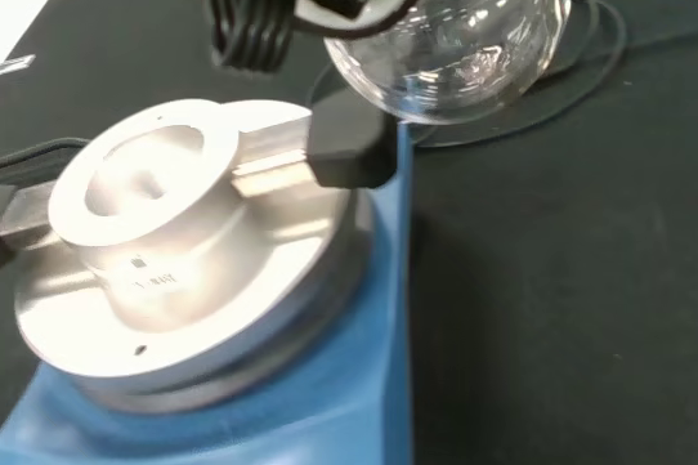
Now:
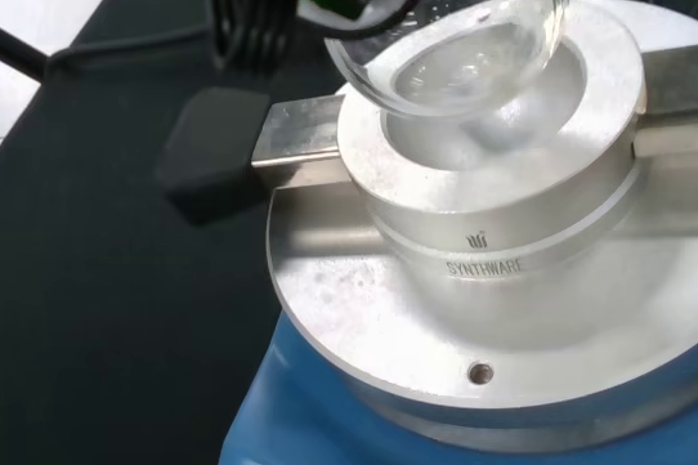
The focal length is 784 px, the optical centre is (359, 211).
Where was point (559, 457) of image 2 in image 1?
[216, 409]
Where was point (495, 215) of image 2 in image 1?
[145, 241]
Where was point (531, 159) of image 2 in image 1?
[166, 203]
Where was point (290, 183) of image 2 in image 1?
[27, 246]
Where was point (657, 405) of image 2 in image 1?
[268, 358]
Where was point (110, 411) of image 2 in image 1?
out of view
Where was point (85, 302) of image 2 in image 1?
out of view
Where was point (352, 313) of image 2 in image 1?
[66, 329]
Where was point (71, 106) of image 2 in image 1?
out of view
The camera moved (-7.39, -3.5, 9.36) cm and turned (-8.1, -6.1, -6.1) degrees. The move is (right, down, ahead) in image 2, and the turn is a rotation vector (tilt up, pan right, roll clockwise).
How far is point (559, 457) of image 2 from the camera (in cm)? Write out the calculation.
Same point in image 1: (216, 409)
Lens distortion: small
Without the rotation = (216, 409) rotated by (8.1, 6.1, 6.1) degrees = (290, 281)
Disparity in x = 290 - 559 = -269 px
Pixels from centre = 290 - 359 = -69 px
Depth = (focal length * move right - pixels from centre * move ahead) / disparity = (784 * (-7.39) - (-69) * 9.36) / (-269) = (-5793.76 - (-645.84)) / (-269) = -5147.92 / (-269) = 19.1 cm
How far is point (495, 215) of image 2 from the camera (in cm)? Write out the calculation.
Same point in image 1: (145, 241)
Lens distortion: small
Without the rotation = (145, 241) rotated by (8.1, 6.1, 6.1) degrees = (235, 112)
Disparity in x = 235 - 495 = -260 px
Pixels from centre = 235 - 359 = -124 px
Depth = (focal length * move right - pixels from centre * move ahead) / disparity = (784 * (-7.39) - (-124) * 9.36) / (-260) = (-5793.76 - (-1160.64)) / (-260) = -4633.12 / (-260) = 17.8 cm
